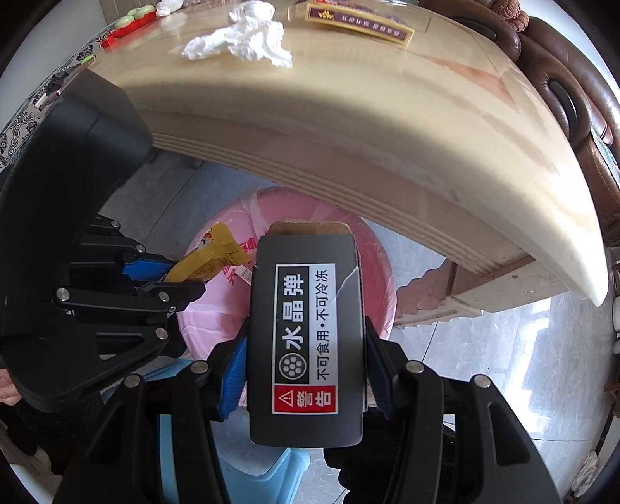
the black box at 306,330 camera distance (cm): 10
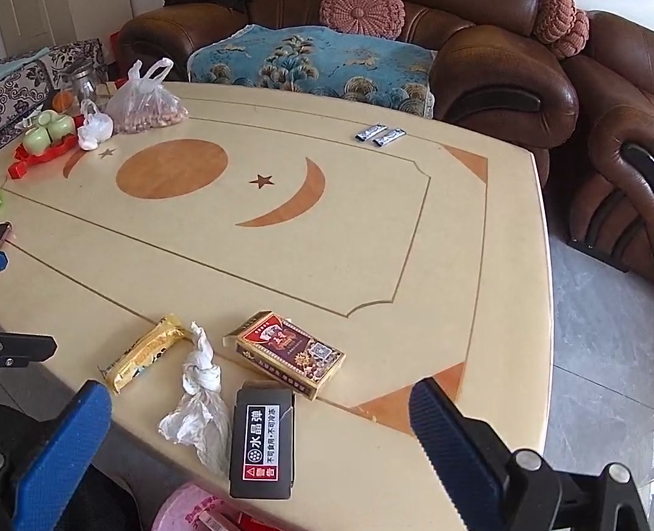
the brown leather sofa at 476,48 camera distance (cm): 94
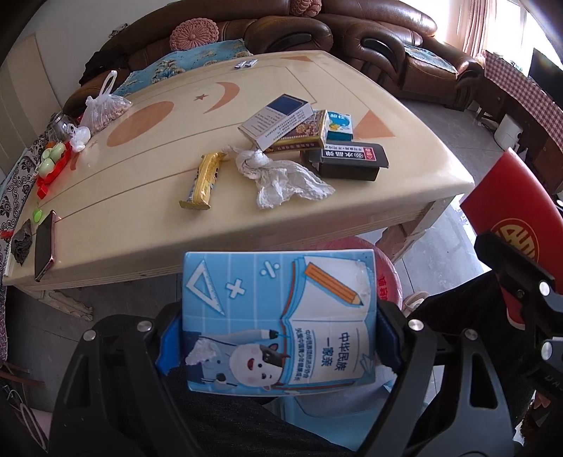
the spot at 115,246 camera distance (cm): 23
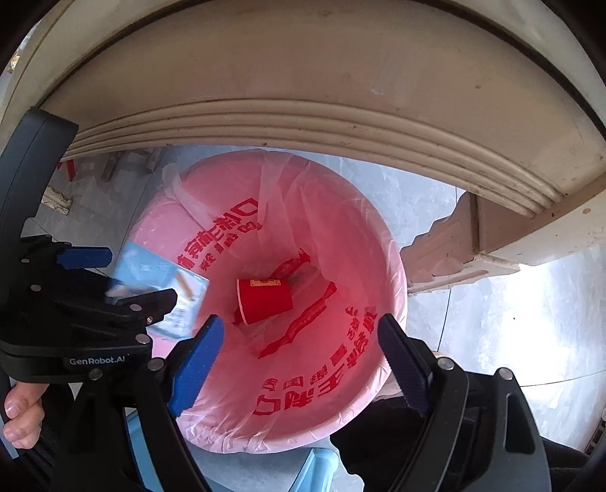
the carved table leg at 447,242 camera distance (cm): 20
